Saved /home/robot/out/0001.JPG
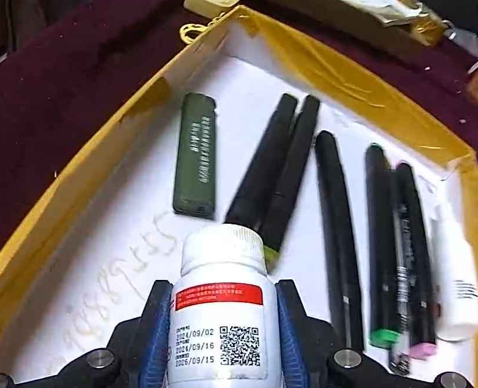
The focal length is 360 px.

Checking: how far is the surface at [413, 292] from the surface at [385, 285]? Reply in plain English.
I get 1.0 inches.

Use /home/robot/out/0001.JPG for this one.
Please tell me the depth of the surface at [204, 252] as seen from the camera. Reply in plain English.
Approximately 4.5 inches.

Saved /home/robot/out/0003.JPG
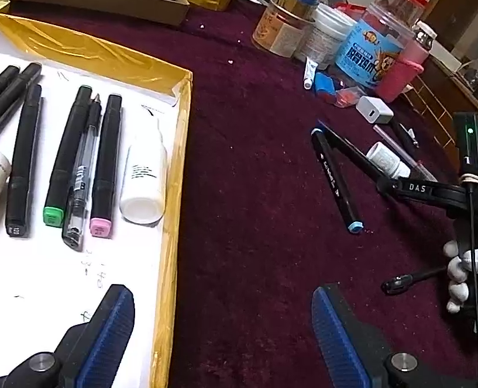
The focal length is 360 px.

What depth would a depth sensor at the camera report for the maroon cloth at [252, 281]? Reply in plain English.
Depth: 9.7 inches.

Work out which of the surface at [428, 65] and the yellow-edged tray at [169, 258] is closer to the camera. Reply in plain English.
The yellow-edged tray at [169, 258], by the look of it.

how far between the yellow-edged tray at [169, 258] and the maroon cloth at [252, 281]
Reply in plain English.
About 3.4 inches apart.

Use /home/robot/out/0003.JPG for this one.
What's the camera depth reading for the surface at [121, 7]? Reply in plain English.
Estimated at 16.2 inches.

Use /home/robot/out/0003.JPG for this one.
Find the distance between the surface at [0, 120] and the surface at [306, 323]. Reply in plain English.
It comes to 10.7 inches.

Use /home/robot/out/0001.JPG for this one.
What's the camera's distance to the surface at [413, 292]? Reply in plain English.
I'd say 7.1 inches.

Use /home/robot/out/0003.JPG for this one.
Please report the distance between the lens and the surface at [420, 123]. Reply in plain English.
Estimated at 26.0 inches.

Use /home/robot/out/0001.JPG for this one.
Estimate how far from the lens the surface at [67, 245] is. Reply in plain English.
Its depth is about 5.3 inches.

